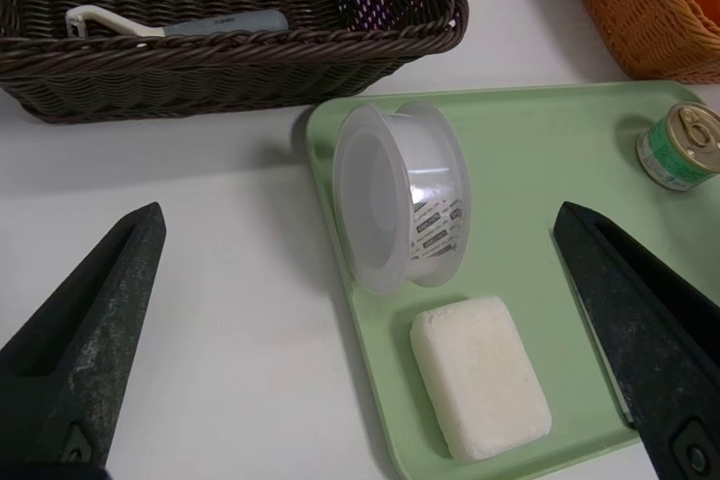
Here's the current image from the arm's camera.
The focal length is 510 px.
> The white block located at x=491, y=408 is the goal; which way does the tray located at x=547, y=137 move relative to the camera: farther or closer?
closer
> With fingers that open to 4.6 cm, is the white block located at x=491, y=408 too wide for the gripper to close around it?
yep
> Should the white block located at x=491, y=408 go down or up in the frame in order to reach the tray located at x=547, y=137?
up
